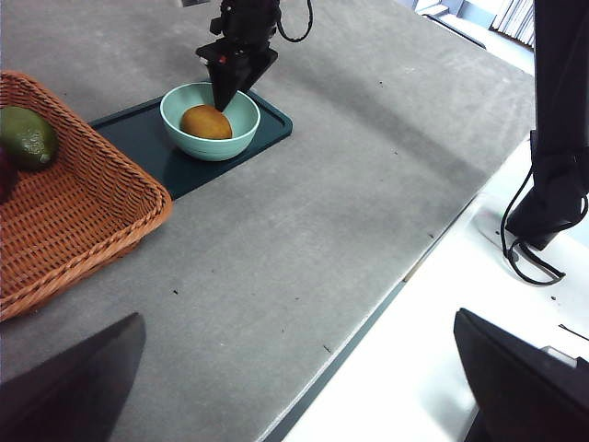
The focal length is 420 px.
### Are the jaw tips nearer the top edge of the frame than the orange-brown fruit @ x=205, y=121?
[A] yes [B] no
B

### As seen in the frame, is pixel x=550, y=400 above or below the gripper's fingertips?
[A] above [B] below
B

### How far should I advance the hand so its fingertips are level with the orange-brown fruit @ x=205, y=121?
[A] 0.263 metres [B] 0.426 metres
B

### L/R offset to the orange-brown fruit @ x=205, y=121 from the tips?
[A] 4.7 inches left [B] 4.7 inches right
A

